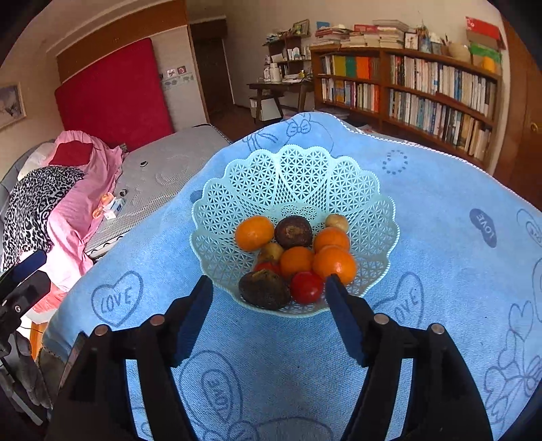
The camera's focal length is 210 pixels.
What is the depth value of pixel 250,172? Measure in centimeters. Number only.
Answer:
27.6
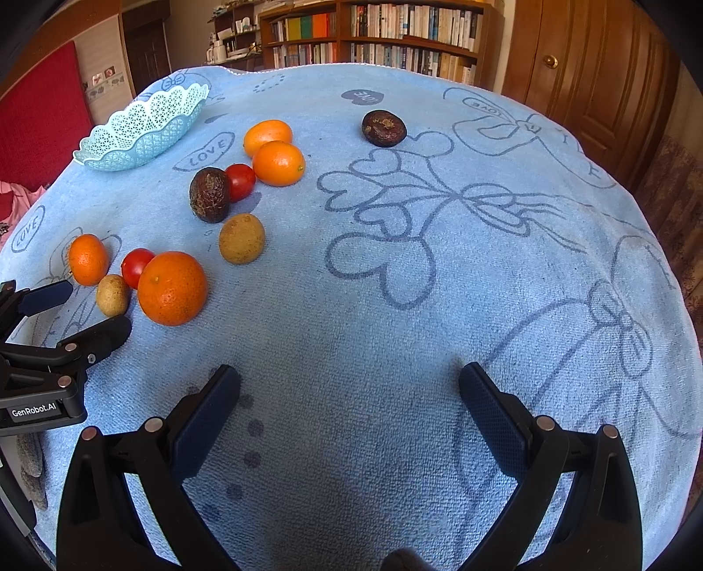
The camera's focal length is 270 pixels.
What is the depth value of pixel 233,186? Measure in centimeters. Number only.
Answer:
16.8
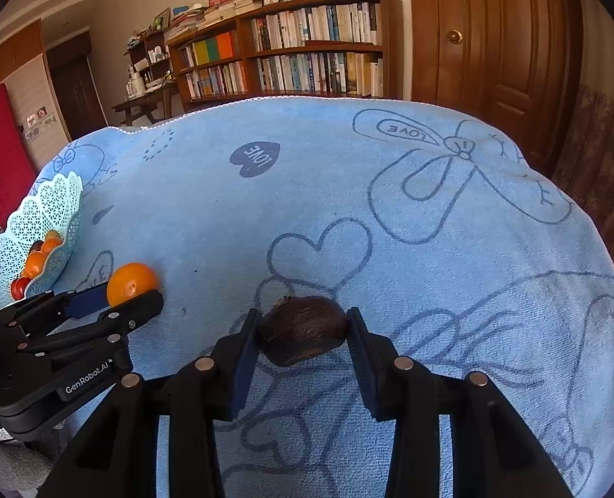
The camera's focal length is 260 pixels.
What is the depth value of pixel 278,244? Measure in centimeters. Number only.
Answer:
19.2
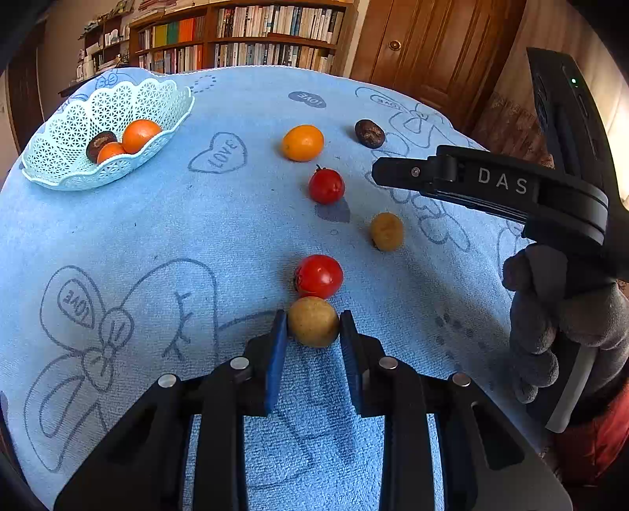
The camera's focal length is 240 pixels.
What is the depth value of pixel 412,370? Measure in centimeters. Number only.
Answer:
7.0
